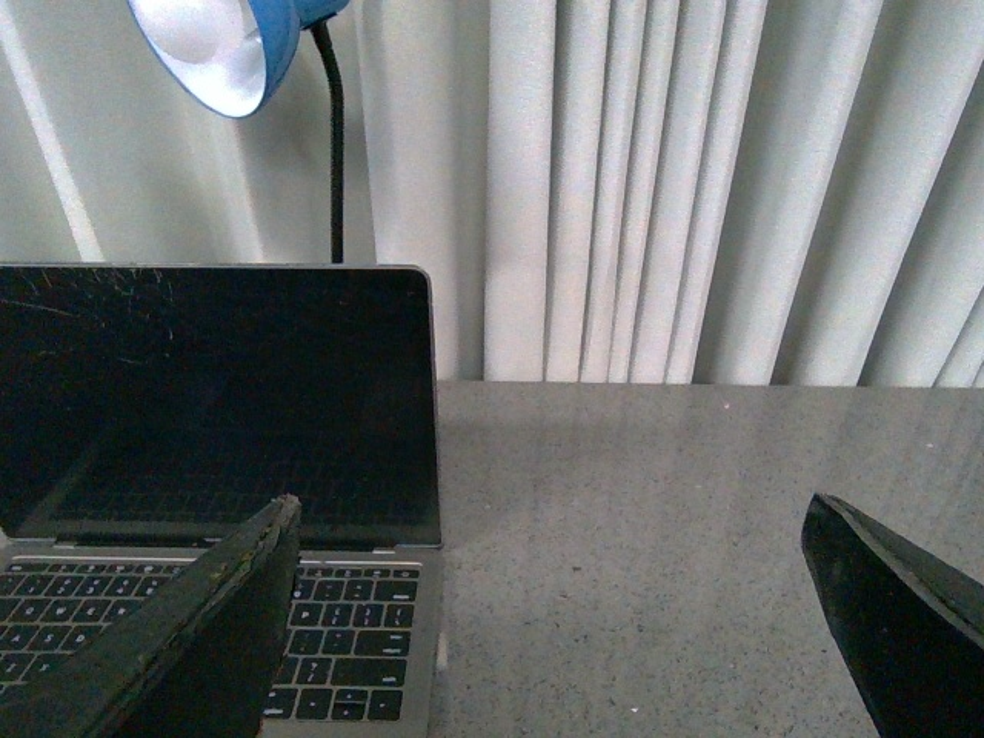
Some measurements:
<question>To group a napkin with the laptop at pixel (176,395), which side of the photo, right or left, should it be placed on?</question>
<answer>left</answer>
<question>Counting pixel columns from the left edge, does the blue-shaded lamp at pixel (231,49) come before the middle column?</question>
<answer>yes</answer>
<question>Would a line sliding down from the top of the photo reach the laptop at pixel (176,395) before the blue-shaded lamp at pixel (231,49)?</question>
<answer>no</answer>
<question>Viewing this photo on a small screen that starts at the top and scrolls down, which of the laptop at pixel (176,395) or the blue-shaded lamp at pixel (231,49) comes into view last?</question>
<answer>the laptop</answer>
